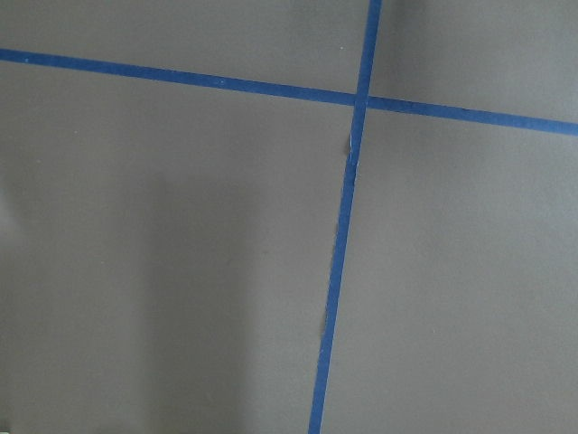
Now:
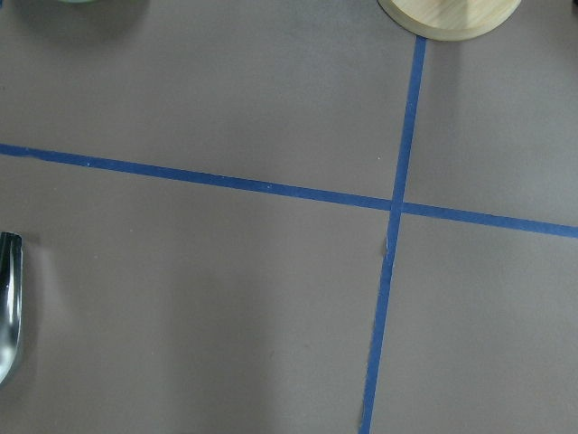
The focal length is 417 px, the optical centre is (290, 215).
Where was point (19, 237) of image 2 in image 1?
out of view
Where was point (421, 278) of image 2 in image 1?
[387, 178]
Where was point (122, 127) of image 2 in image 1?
[62, 18]
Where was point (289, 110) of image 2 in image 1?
out of view
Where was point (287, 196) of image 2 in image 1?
[243, 92]
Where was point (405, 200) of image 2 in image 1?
[370, 93]
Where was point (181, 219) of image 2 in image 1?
[129, 118]
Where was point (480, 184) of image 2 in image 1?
[451, 76]
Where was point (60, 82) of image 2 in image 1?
out of view
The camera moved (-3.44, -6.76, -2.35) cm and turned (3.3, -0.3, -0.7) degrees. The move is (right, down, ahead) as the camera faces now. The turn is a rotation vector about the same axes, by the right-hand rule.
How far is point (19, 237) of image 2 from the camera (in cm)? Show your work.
In image 1: out of view, so can't triangulate
Estimated depth ≈ 38.4 cm
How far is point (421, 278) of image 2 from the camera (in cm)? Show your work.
In image 1: (387, 178)
Lens distortion: small
Without the rotation = (387, 178) rotated by (-3.3, 0.3, 0.7) degrees = (389, 203)
Parallax in y = 203 - 278 = -75 px
Pixels from centre = 203 - 215 = -12 px
Depth = (focal length · move down - pixels from centre · move ahead) / parallax = (417 · (-6.76) - (-12) · (-2.35)) / (-75) = (-2818.92 - 28.2) / (-75) = -2847.12 / (-75) = 38.0 cm
